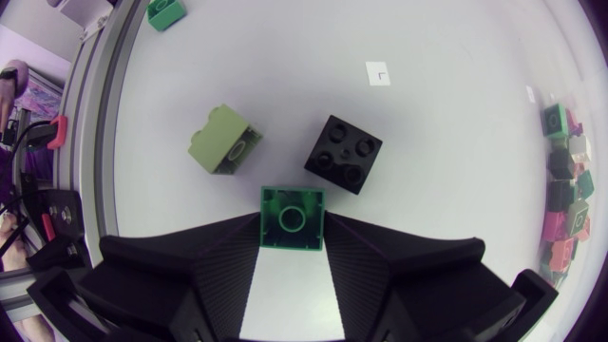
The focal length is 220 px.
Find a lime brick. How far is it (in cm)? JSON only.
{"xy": [225, 142], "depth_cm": 10.1}
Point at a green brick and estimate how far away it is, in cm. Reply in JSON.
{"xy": [293, 218], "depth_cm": 9.7}
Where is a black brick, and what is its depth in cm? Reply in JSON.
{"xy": [342, 154], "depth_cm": 10.8}
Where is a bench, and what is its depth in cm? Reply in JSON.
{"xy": [427, 114], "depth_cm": 12.4}
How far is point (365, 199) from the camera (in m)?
0.12
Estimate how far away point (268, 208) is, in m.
0.10
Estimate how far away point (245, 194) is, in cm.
12.9
